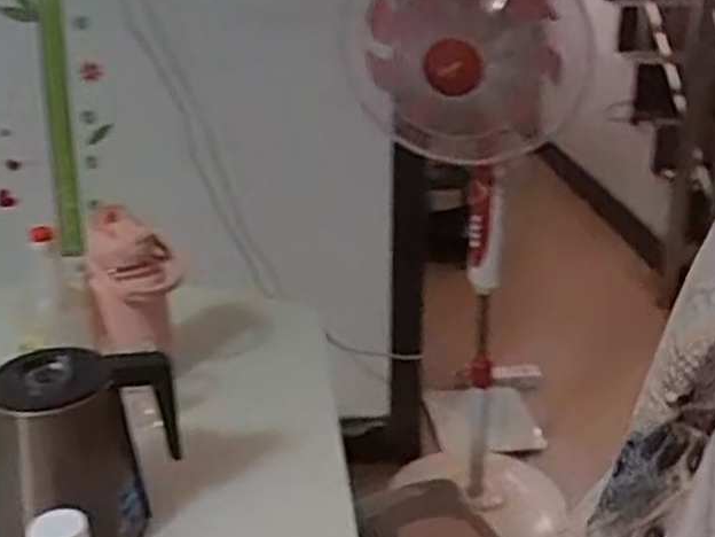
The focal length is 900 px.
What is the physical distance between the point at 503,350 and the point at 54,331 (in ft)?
5.350

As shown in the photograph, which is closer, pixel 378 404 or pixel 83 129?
pixel 83 129

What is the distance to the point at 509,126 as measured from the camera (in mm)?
1476

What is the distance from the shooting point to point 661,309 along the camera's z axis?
282.1 cm

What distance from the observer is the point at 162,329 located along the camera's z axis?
3.651 ft

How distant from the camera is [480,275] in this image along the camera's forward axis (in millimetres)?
1707

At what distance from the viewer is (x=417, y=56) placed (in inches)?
60.75

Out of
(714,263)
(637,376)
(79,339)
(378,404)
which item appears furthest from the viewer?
(637,376)

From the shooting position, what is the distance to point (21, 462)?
786mm

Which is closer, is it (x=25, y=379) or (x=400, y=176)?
(x=25, y=379)

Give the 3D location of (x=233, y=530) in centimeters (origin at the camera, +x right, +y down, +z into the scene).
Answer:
(-12.0, 25.2, 87.9)

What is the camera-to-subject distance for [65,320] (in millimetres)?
1033

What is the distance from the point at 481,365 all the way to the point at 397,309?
229 mm

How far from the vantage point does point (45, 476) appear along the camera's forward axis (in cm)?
79.6

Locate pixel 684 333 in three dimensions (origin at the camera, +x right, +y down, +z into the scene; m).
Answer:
(0.108, 0.021, 0.302)

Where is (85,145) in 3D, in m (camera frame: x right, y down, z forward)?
(-0.565, -0.256, 1.854)

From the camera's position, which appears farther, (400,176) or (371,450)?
(371,450)

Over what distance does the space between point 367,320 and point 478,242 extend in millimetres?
289

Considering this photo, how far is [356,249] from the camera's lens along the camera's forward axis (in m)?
1.748

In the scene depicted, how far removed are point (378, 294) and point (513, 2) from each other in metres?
0.614

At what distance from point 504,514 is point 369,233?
0.687 m

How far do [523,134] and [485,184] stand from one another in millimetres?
211

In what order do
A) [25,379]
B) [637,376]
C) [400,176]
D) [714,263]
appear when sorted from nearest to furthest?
[714,263] → [25,379] → [400,176] → [637,376]
